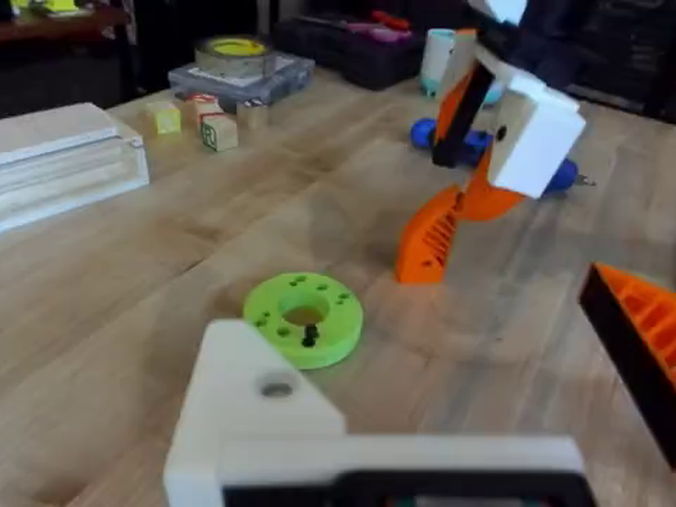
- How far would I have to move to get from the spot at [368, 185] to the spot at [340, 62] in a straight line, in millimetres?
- 351 millimetres
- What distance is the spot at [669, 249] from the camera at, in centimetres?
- 53 centimetres
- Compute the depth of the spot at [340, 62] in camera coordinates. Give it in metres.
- 0.84 metres
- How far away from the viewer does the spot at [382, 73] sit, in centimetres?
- 81 centimetres
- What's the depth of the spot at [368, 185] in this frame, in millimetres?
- 577 millimetres
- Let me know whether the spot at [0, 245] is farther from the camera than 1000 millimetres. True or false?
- False
